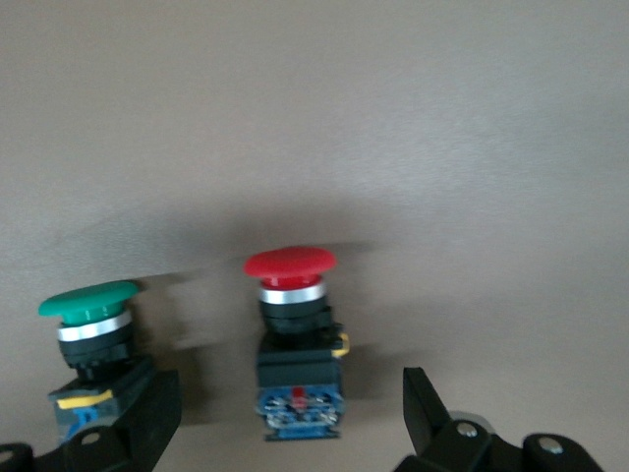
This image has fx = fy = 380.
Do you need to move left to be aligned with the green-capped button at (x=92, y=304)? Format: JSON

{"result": true}

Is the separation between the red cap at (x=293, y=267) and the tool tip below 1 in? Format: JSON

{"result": false}

